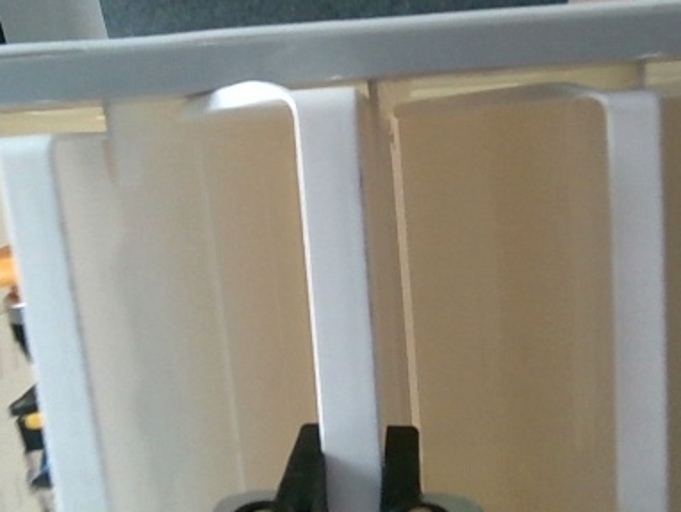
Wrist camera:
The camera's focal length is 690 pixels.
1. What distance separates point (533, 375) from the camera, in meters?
0.184
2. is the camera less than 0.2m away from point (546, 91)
yes
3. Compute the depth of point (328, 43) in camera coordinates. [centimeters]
14.8
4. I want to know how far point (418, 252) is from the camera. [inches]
6.9
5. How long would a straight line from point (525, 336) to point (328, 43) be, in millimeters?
92
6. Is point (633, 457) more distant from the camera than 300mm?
no
